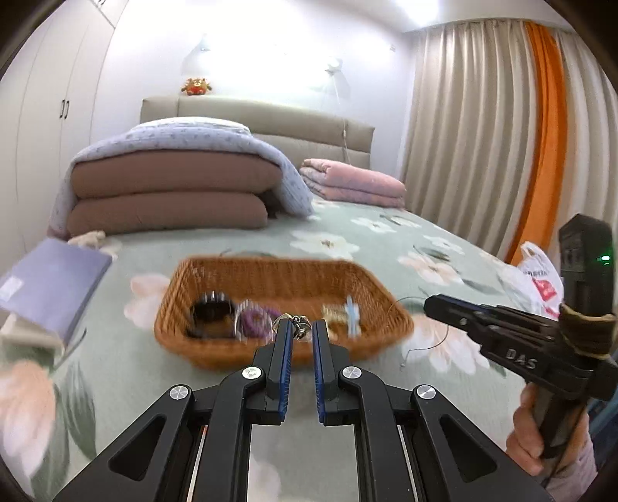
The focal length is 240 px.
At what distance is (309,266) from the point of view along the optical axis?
381 millimetres

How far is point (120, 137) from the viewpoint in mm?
419

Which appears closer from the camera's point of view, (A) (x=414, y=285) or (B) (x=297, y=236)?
(A) (x=414, y=285)

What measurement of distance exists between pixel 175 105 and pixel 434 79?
2203mm

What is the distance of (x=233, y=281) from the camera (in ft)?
1.143

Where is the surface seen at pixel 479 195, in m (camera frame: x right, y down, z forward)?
(1.318, -0.519, 1.386)

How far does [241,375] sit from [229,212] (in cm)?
61.0

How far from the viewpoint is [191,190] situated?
1.883 ft

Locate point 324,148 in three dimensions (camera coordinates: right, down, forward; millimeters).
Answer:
(158, -925, 1733)

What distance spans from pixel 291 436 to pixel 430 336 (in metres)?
0.272

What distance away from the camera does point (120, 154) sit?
1.416 ft

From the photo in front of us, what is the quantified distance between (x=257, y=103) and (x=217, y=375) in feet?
5.740

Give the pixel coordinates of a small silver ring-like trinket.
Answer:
(299, 323)

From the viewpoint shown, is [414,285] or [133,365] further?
[414,285]

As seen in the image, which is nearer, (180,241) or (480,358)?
(480,358)

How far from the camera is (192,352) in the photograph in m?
0.181

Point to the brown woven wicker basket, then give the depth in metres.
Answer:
(216,350), 0.188 metres

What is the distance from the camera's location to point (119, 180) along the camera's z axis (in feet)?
1.477

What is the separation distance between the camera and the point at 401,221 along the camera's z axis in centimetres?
114.8
